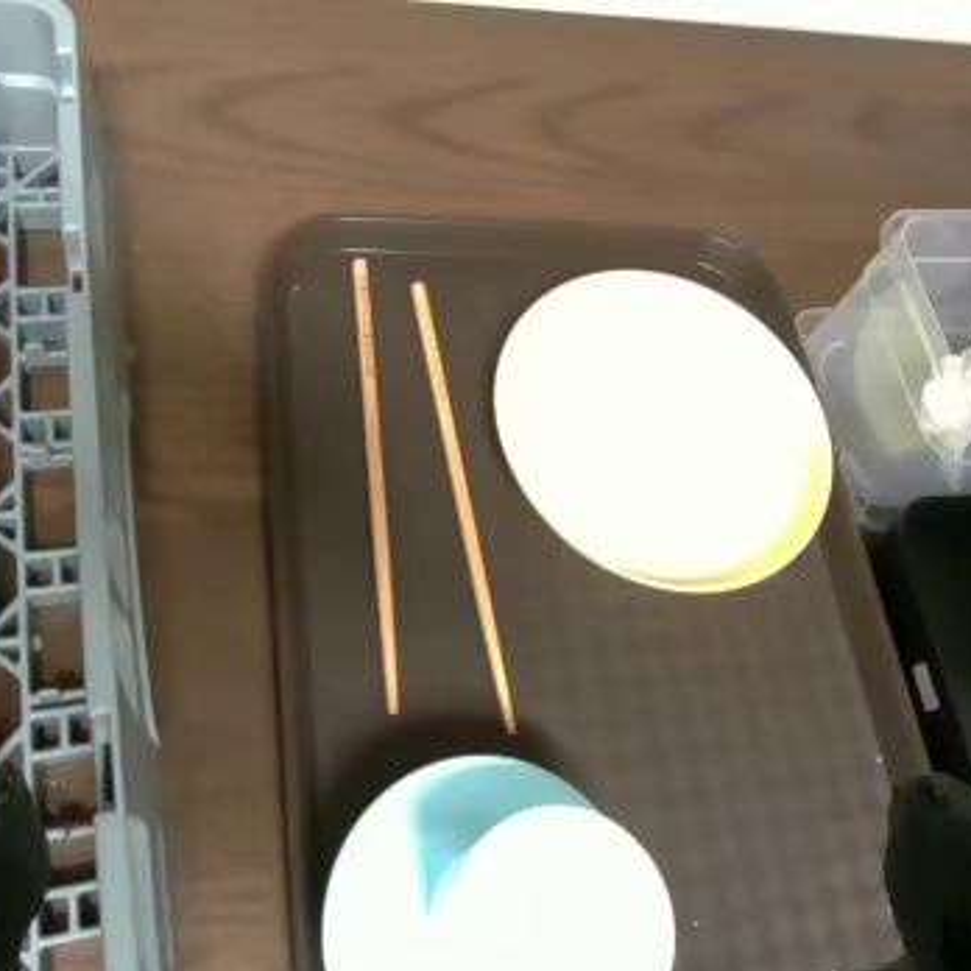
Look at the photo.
whats the distance gripper tips -> the black tray seen at [690, 707] Approximately 35.5 cm.
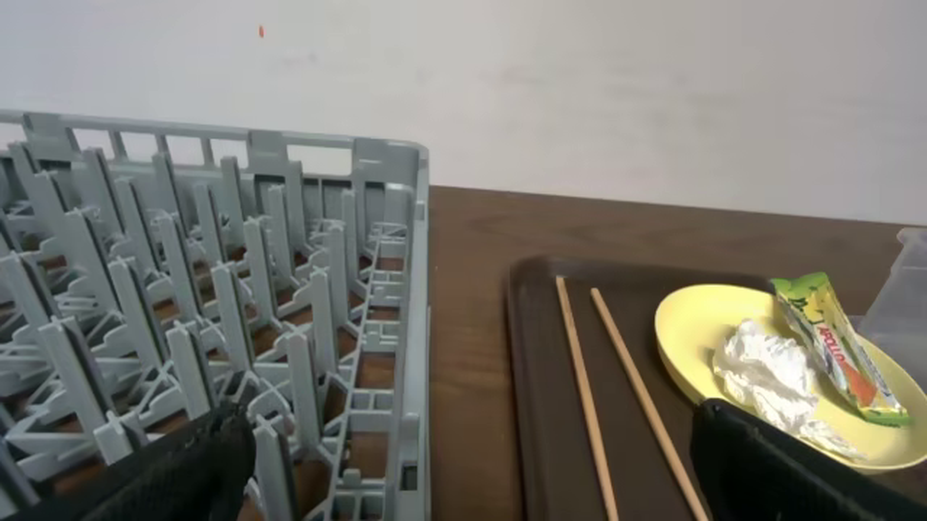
whats the distance gripper tips -> the yellow plate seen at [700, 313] Approximately 37.1 cm.
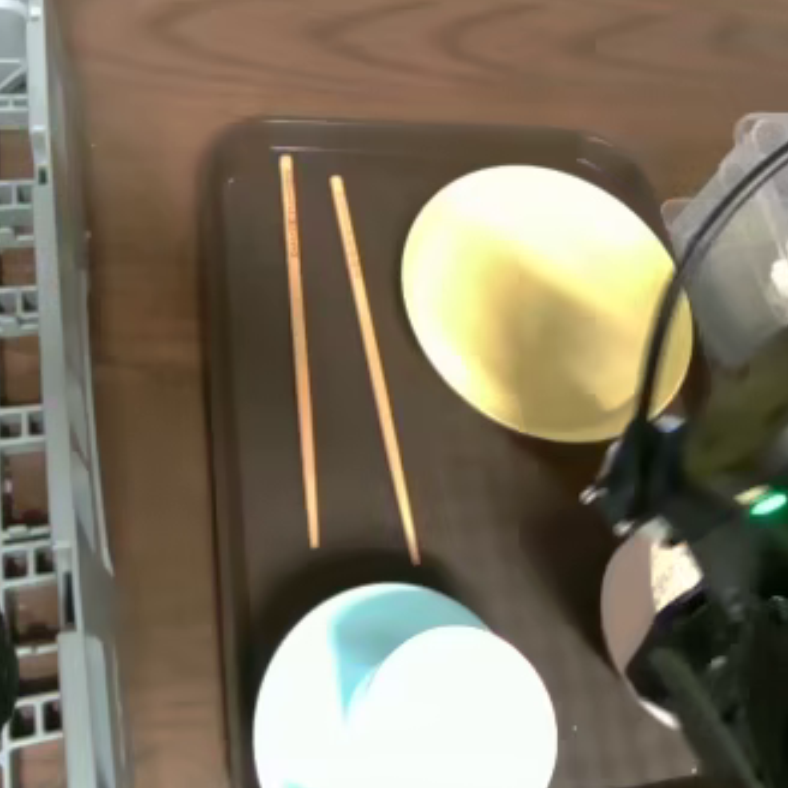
whats the distance gripper tips -> the yellow plate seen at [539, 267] Approximately 42.3 cm.
